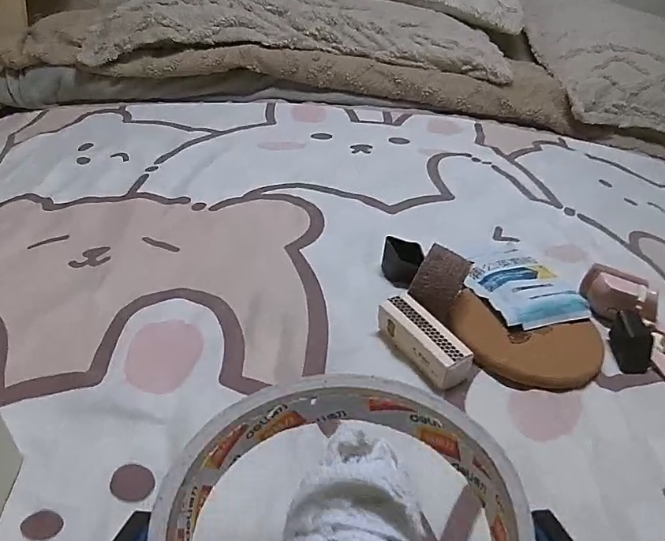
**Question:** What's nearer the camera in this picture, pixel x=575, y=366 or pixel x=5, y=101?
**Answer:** pixel x=575, y=366

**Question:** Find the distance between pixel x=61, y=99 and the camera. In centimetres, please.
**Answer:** around 65.7 cm

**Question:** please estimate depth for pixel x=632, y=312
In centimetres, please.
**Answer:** around 26.2 cm

